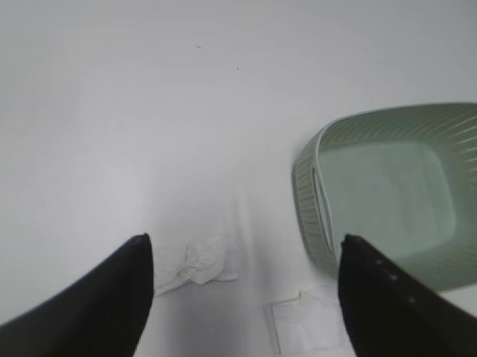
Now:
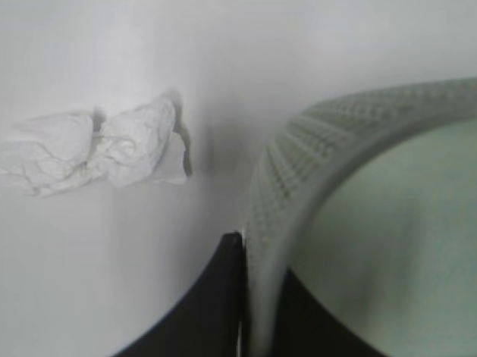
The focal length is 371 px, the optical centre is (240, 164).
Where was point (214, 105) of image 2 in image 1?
[244, 235]
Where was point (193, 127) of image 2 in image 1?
[233, 248]
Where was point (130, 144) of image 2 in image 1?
[204, 258]
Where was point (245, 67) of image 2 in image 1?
[258, 213]
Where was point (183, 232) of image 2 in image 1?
[231, 315]
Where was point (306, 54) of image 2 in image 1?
[288, 204]
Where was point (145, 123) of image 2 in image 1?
[214, 245]
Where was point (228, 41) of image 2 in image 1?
[248, 201]
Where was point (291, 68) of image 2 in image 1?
[281, 211]
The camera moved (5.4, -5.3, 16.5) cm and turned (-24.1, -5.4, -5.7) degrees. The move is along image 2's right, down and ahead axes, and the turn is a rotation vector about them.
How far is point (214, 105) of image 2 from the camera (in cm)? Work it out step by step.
In image 1: (244, 235)
Lens distortion: small
With the camera's turn undone = (244, 235) rotated by (24.1, 5.4, 5.7) degrees = (281, 78)
Shift in x = 281 - 214 = 67 px
Pixels from centre = 281 - 240 = 41 px
Depth = (focal length * move right - pixels from centre * move ahead) / shift = (371 * 5.4 - 41 * 16.5) / 67 = (2003.4 - 676.5) / 67 = 1326.9 / 67 = 19.8 cm
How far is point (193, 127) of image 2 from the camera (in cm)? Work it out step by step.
In image 1: (233, 248)
Lens distortion: small
With the camera's turn undone = (233, 248) rotated by (24.1, 5.4, 5.7) degrees = (268, 90)
Shift in x = 268 - 193 = 75 px
Pixels from centre = 268 - 240 = 28 px
Depth = (focal length * move right - pixels from centre * move ahead) / shift = (371 * 5.4 - 28 * 16.5) / 75 = (2003.4 - 462) / 75 = 1541.4 / 75 = 20.6 cm
